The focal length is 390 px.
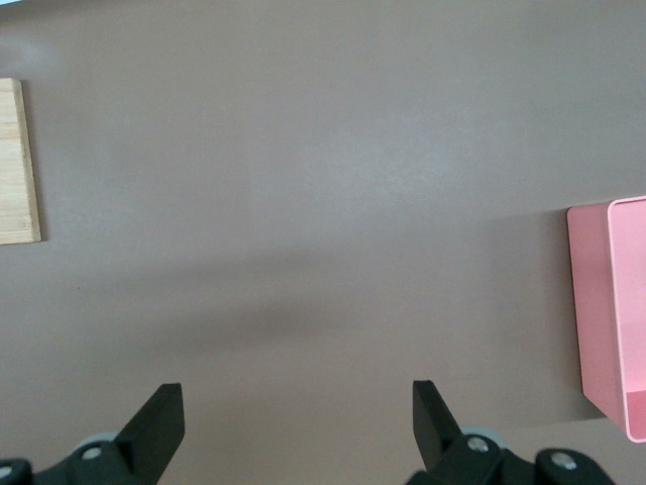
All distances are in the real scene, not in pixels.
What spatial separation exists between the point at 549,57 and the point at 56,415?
93.4cm

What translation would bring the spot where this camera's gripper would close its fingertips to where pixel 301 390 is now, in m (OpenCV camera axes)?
(-0.027, 0.170, 0.448)

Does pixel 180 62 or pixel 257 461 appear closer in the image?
pixel 180 62

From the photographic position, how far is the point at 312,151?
57.8cm

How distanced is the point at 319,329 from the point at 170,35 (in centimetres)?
48.8

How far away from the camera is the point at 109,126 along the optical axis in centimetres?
57.7

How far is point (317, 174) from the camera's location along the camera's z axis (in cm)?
58.1

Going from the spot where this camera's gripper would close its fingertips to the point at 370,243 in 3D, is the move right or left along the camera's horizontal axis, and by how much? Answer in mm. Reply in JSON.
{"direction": "right", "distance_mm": 79}

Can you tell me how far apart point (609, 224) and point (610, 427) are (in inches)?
13.83

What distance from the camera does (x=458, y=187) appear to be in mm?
581

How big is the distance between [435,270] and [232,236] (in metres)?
0.311

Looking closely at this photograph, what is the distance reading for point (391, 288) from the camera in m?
0.596

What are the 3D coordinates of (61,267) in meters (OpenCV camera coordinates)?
(-0.407, 0.036, 0.596)

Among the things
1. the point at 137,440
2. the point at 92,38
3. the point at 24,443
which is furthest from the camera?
the point at 24,443

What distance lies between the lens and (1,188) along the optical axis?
564 millimetres

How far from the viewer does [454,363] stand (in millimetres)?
605

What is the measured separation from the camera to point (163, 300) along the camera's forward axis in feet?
1.969

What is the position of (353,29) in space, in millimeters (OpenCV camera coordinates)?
(41, -310, 561)

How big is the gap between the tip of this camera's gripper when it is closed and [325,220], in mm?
434

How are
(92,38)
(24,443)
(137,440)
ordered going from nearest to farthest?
(137,440)
(92,38)
(24,443)

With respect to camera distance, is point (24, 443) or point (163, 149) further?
point (24, 443)

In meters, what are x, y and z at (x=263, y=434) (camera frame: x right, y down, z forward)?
(-0.098, 0.304, 0.619)

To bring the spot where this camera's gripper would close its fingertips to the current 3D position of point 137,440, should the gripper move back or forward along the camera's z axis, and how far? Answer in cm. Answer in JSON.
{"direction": "back", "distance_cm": 5.0}

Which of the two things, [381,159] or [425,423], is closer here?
[425,423]

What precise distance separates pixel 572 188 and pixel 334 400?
1.593 ft

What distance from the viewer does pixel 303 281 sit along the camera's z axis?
1.955ft

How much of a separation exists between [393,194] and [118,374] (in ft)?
1.677
